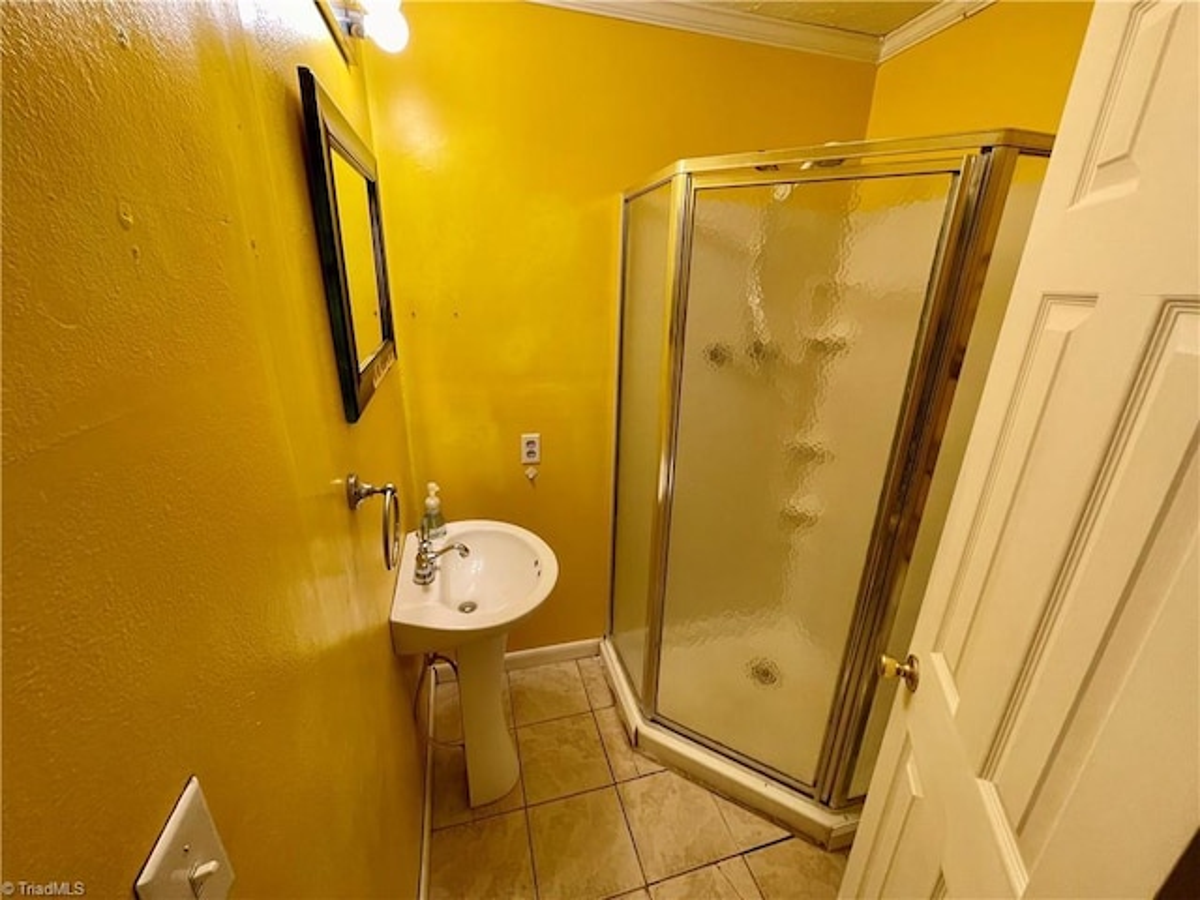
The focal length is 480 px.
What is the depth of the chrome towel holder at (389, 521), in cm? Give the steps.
Opposite edges: (378, 485), (387, 570)
Real size ≈ 20.3 cm
Size in pixels = √((387 - 378)² + (570 - 485)²) = 85 px
Distance = focal length × real size / size in pixels = 480 × 20.3 / 85 = 114.6 cm
